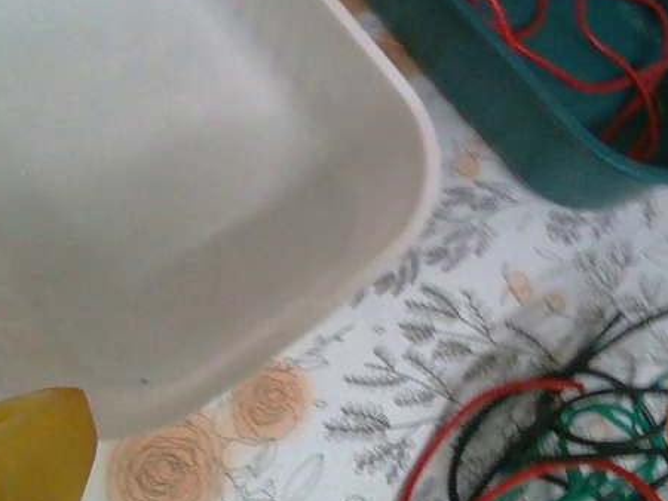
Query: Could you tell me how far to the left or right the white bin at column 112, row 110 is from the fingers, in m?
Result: Roughly 0.114 m left for the white bin at column 112, row 110.
